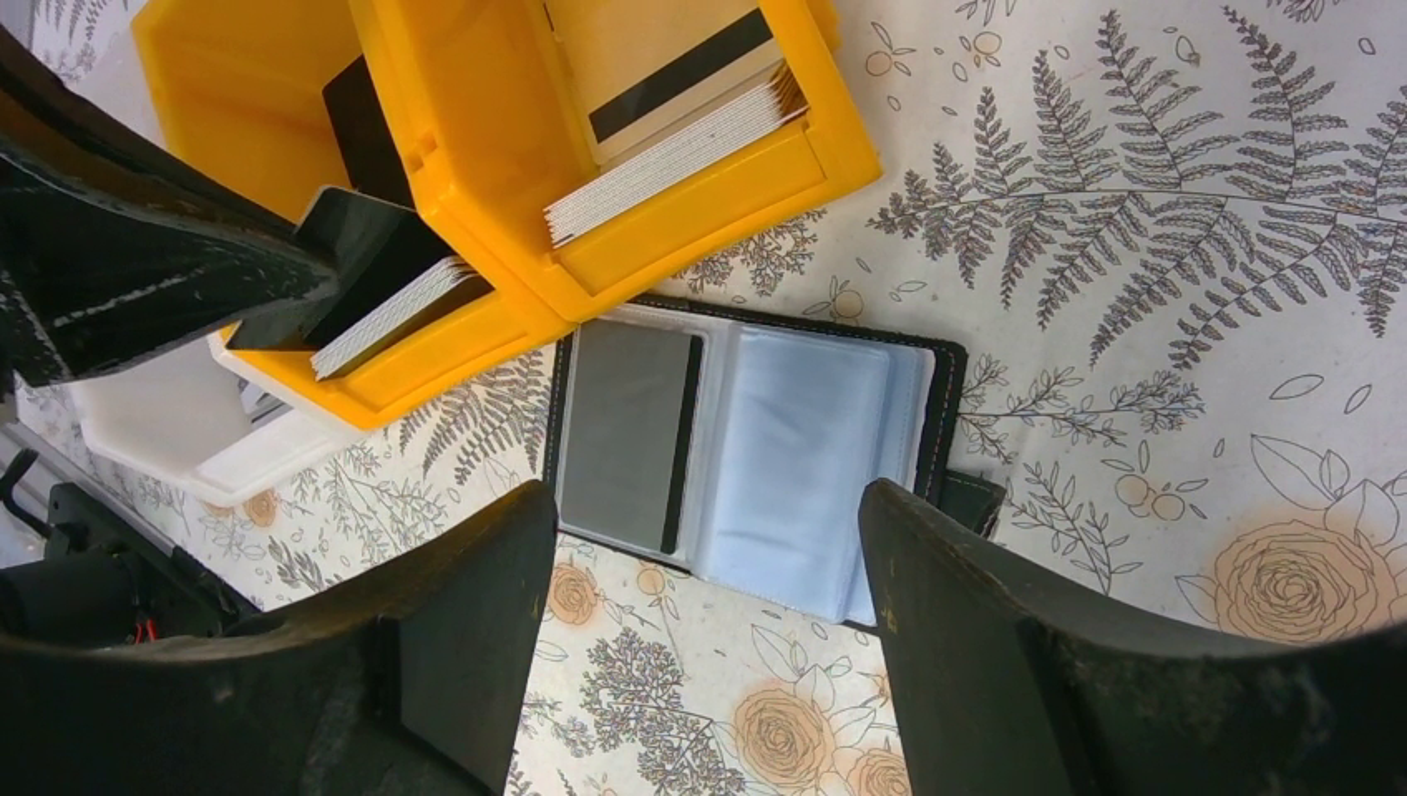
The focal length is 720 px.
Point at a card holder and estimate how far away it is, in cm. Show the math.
Pixel: (818, 407)
Edges: (724, 584), (768, 316)
Span in the image = √((768 − 724)² + (584 − 316)²) = 272 px
Physical span ≈ 9.9 cm
Depth = focal length × physical span ÷ span in the image = 720 × 9.9 ÷ 272 = 26.2 cm
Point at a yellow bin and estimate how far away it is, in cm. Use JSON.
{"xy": [241, 58], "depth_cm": 30.4}
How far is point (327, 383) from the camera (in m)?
0.292
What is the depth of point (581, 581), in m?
0.308
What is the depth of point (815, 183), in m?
0.215
